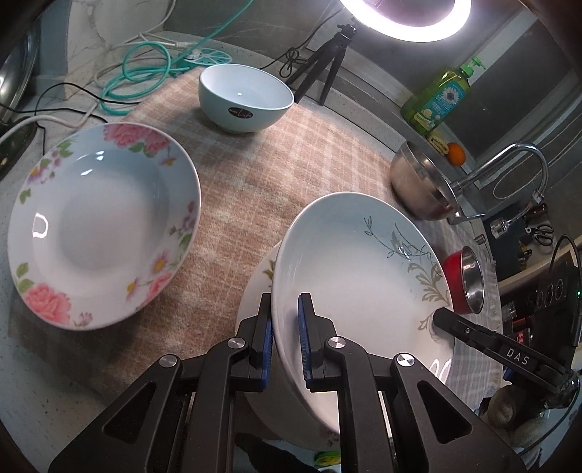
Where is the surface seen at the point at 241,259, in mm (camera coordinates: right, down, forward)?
(-38, 15, 182)

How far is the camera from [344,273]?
0.549 feet

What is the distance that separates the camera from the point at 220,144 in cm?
22.0

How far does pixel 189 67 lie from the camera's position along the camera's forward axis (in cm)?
29.5

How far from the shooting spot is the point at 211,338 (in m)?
0.146

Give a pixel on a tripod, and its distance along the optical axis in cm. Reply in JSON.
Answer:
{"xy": [320, 69], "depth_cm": 32.4}

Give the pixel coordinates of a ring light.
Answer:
(404, 18)

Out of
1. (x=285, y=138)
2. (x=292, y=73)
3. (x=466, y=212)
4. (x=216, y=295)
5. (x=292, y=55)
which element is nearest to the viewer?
(x=216, y=295)

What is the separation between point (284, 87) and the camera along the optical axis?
0.754ft

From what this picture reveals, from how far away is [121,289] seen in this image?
4.53 inches

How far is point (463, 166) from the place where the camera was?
57.0 centimetres

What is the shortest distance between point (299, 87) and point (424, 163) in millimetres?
278

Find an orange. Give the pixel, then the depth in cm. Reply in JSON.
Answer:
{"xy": [456, 153], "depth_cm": 47.3}

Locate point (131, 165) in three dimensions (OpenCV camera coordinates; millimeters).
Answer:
(-139, -68, 156)

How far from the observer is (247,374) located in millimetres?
67

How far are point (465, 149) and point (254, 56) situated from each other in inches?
29.83

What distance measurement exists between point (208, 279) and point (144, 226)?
0.224 feet

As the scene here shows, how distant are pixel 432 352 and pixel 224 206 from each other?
0.232 m

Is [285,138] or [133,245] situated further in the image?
[285,138]

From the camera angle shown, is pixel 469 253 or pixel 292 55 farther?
pixel 292 55
